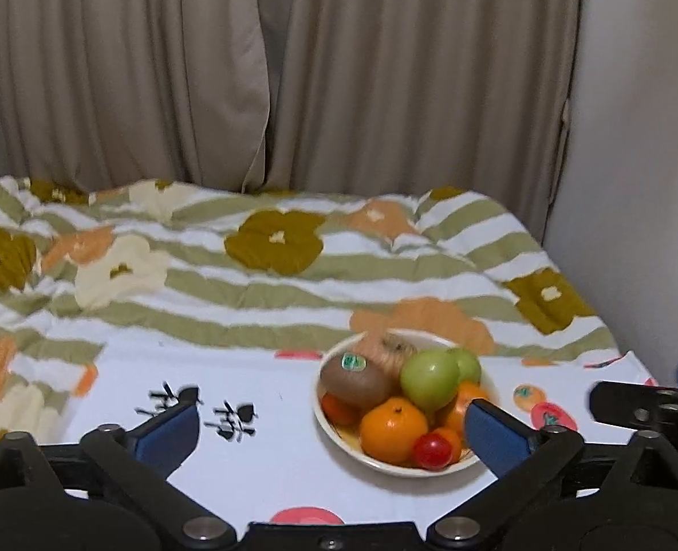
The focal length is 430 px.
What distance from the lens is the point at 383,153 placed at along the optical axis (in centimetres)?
142.8

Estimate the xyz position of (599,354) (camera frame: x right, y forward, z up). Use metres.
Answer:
(0.520, 0.725, -0.146)

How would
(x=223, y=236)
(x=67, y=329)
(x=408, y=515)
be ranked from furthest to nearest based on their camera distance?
1. (x=223, y=236)
2. (x=67, y=329)
3. (x=408, y=515)

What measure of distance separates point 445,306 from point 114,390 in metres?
0.683

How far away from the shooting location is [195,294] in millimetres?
902

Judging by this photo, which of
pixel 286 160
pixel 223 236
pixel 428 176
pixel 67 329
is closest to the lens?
pixel 67 329

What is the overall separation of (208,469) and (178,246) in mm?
798

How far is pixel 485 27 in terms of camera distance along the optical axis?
3.889ft

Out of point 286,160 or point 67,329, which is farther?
point 286,160

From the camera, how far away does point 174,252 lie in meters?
1.019

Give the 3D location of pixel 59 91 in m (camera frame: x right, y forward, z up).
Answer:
(-1.004, 1.204, 0.691)

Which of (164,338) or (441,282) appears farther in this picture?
(441,282)

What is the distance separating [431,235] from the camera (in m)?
1.250

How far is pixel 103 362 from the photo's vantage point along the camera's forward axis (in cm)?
45.5

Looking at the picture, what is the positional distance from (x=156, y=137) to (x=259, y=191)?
415 millimetres

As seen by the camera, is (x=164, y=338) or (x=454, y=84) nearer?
(x=164, y=338)

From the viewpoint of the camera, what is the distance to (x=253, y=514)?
12.53 inches

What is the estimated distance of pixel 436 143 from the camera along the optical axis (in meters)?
1.413

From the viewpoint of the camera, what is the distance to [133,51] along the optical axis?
114.6 centimetres

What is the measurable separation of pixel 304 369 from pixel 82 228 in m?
1.037

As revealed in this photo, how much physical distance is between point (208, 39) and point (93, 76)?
1.588 feet

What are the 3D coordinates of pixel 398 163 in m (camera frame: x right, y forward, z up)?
(0.208, 1.445, 0.391)

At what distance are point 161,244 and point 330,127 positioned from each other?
673mm
